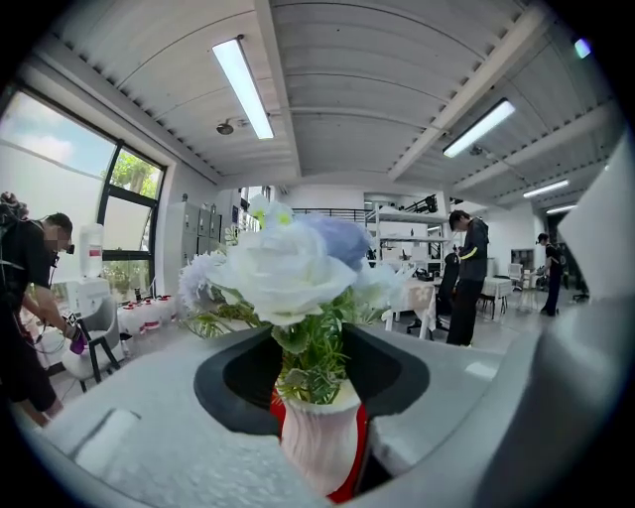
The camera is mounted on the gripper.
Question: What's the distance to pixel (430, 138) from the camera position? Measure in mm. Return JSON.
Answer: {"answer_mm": 1475}

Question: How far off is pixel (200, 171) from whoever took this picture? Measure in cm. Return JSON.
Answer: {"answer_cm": 230.5}

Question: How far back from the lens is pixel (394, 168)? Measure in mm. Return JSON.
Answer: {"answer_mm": 2575}

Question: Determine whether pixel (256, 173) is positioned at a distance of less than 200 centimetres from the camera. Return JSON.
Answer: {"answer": false}

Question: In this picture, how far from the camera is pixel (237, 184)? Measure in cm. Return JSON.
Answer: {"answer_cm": 299.3}

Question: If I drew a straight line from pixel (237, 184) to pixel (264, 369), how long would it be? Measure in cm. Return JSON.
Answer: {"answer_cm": 373.2}

